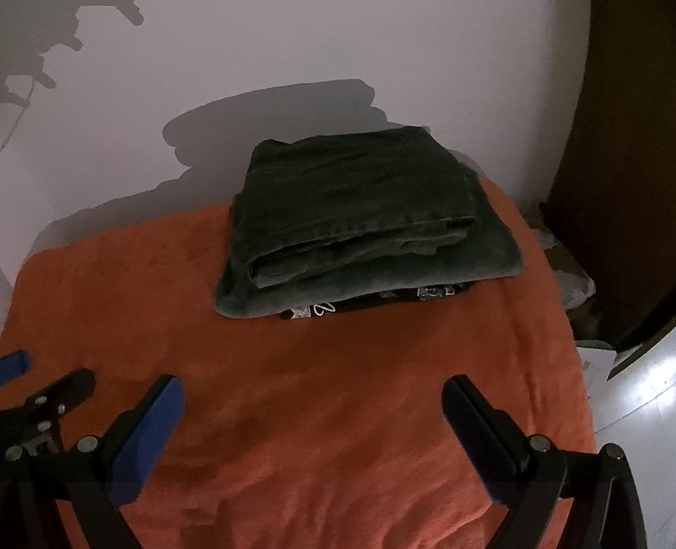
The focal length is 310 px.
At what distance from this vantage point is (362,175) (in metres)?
0.44

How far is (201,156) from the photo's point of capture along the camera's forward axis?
74.2 centimetres

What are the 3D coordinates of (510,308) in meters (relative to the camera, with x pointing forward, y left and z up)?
(0.466, -0.295, -0.056)

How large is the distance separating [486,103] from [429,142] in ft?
1.62

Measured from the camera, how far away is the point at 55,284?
1.811 feet

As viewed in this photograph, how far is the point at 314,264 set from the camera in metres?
0.39

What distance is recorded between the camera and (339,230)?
0.37 meters

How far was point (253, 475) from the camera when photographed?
320 millimetres

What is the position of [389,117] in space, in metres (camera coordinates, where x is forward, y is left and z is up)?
(0.764, -0.148, 0.429)

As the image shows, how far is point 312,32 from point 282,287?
58.2cm

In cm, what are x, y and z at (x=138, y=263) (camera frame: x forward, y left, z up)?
(58.5, 44.1, 2.8)

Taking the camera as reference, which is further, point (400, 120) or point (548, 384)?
point (400, 120)

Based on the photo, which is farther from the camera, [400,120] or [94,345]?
[400,120]

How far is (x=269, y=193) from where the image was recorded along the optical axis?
437 mm

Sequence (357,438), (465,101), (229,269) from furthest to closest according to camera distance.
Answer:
(465,101) > (229,269) > (357,438)

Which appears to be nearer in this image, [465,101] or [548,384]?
[548,384]

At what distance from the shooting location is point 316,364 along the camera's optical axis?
43.3 centimetres

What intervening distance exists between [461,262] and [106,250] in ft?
2.62

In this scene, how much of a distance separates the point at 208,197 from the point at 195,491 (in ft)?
2.58

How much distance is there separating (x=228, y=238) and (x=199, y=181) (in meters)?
0.32

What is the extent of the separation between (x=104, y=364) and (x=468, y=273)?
662 mm

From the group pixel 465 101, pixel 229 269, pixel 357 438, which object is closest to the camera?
pixel 357 438

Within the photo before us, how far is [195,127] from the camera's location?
672 mm
